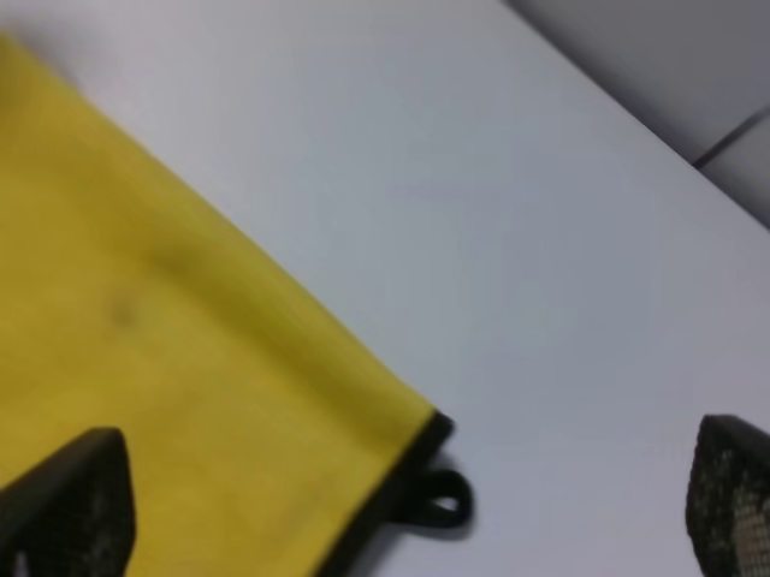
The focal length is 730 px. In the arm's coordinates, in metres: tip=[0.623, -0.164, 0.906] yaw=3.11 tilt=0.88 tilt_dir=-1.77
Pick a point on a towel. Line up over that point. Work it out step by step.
Towel: pixel (181, 361)
Spot straight below the gripper: (299, 563)
Offset right in the picture ≈ -0.043 m
Offset up in the picture ≈ 0.064 m
Picture right, in the arm's axes = (cos(yaw), sin(yaw)) = (cos(3.11), sin(3.11)) = (-1.000, 0.032)
Picture up, in the arm's axes = (-sin(yaw), cos(yaw)) = (-0.032, -1.000)
Move = offset right × picture right + offset up × picture up = -0.043 × (-1.000, 0.032) + 0.064 × (-0.032, -1.000) = (0.041, -0.065) m
Goal = tip + move = (0.623, -0.164) + (0.041, -0.065) = (0.664, -0.229) m
Length of the move = √(0.041² + (-0.065)²) = 0.077 m
Lined up before the move (within 0.02 m)? 0.077 ≥ 0.02, so no
